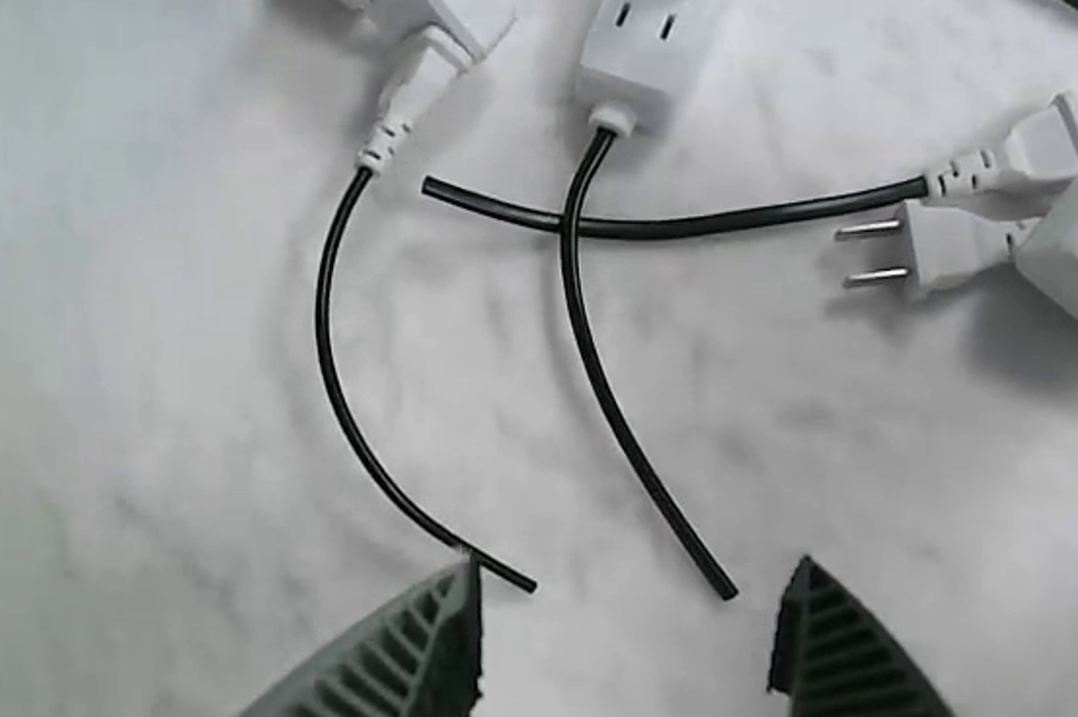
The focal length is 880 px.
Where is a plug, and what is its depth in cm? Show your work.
Position in the image: (655, 22)
Edges: (597, 15), (704, 56)
Apparent size = √((704 − 597)² + (56 − 15)²) = 115 px
Real size ≈ 2.9 cm
Distance = focal length × real size / apparent size = 880 × 2.9 / 115 = 22.2 cm
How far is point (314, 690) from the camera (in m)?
0.098
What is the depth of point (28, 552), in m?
0.235
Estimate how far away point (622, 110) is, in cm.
22.7
